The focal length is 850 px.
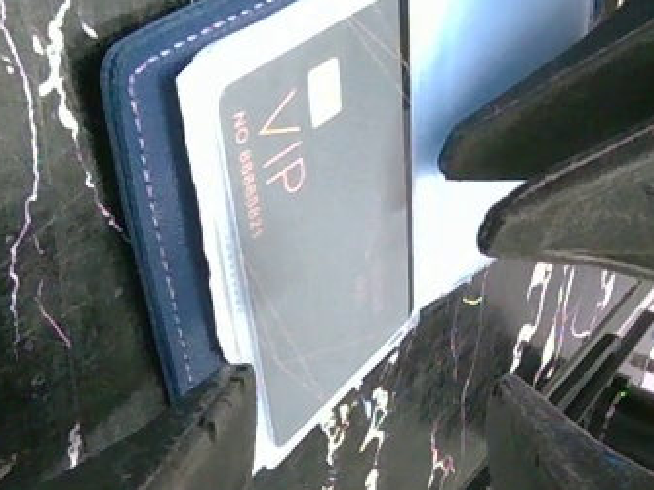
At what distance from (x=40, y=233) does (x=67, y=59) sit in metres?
0.03

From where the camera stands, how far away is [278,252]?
0.520 feet

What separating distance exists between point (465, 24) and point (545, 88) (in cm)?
2.3

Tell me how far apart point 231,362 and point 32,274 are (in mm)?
46

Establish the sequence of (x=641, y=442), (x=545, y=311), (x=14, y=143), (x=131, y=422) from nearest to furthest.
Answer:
(x=14, y=143) < (x=131, y=422) < (x=545, y=311) < (x=641, y=442)

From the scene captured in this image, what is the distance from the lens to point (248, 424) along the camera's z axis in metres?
0.14

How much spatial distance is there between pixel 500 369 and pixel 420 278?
0.433ft

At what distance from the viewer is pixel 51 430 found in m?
0.14

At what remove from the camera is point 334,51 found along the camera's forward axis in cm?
15.2

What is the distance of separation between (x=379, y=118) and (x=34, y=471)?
0.300 ft

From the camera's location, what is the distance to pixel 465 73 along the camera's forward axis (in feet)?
0.63

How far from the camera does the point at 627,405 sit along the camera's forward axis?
0.47 m

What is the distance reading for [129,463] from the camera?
0.10 metres

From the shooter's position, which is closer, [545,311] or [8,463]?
[8,463]

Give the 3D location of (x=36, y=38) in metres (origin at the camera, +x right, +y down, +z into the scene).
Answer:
(-0.038, -0.027, 0.115)

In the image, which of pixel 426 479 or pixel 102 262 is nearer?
pixel 102 262

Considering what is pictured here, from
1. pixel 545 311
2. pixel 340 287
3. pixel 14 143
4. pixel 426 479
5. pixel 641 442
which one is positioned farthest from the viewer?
pixel 641 442

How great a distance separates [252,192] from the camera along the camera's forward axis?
0.15 m

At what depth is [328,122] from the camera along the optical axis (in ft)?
0.52

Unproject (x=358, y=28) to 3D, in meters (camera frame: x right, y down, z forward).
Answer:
(0.006, -0.039, 0.156)

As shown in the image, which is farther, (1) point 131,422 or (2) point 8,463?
(1) point 131,422

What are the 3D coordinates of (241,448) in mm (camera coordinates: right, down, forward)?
(-14, 33, 135)

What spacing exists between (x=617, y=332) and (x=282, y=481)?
1.138 ft
